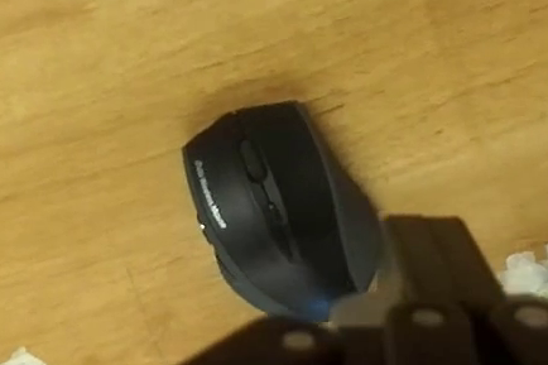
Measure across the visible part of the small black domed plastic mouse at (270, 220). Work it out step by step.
Physical size ≈ 6.4 cm
Endpoints: (216, 258), (343, 170)
Size in the image = sqrt((343 - 216)^2 + (258 - 170)^2) = 155 px
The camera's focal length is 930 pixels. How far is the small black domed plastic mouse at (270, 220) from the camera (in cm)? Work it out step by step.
Depth = focal length * physical size / size in the image = 930 * 6.4 / 155 = 38.4 cm
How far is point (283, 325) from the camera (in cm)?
12.3
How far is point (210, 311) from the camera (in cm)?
42.4
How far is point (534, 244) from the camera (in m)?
0.416
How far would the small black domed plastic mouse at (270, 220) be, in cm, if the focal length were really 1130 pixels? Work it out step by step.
Depth = focal length * physical size / size in the image = 1130 * 6.4 / 155 = 46.7 cm
